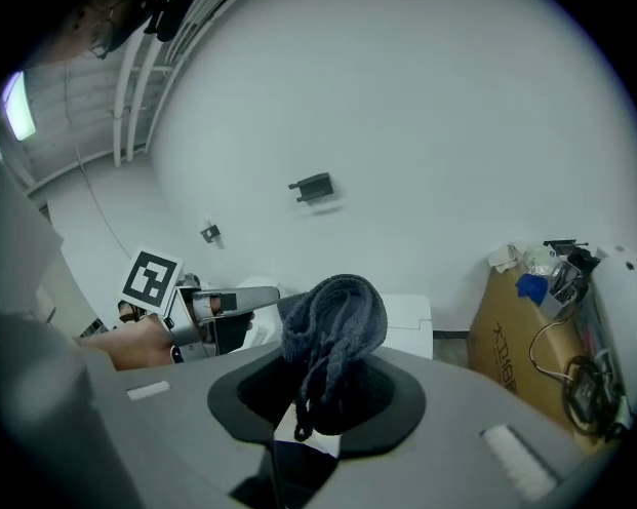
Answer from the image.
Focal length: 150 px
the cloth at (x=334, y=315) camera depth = 8.6 centimetres.
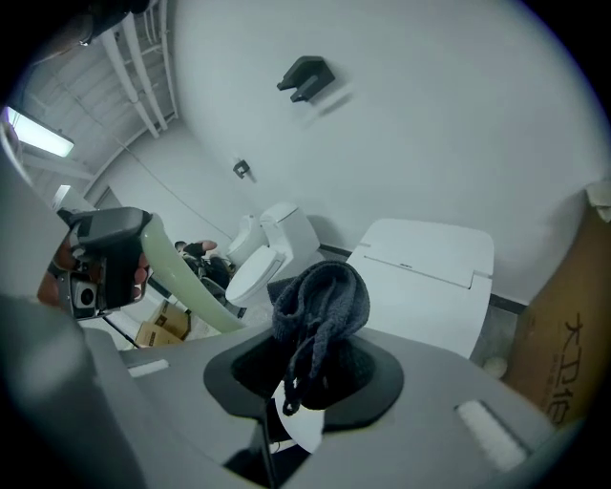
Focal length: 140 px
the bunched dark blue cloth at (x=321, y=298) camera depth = 8.9 centimetres.
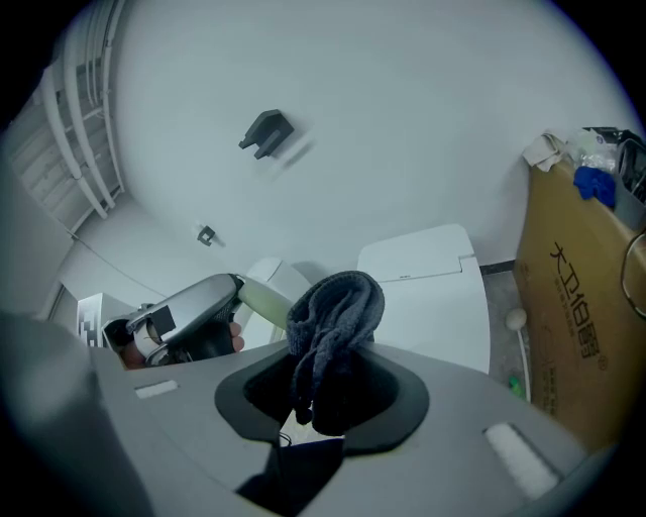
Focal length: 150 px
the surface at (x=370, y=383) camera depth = 7.0 centimetres.
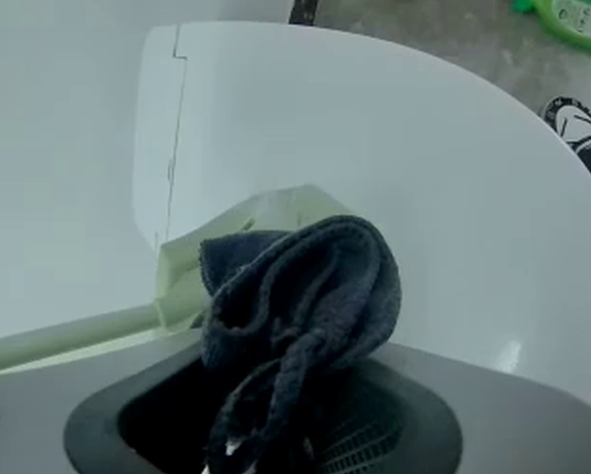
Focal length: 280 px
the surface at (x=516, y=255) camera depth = 13.8 centimetres.
